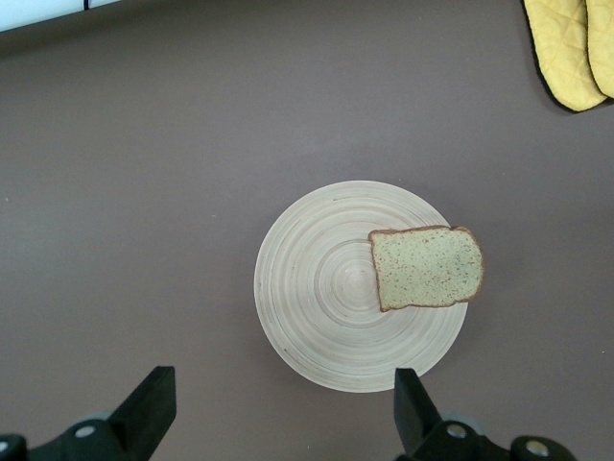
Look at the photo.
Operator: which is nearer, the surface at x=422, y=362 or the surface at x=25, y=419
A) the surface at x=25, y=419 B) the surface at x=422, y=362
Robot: B
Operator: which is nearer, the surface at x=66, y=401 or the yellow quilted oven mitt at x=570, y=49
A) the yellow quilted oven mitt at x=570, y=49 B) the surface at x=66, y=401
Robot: A
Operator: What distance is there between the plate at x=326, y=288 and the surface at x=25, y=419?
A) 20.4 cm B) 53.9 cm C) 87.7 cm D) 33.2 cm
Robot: B
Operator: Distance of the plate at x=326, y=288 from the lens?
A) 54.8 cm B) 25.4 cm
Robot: A
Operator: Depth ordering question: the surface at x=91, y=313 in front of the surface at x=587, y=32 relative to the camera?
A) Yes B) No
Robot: B
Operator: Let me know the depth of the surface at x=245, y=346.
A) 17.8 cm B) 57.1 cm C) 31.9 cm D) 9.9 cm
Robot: B
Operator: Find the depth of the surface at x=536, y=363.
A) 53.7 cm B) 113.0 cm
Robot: A
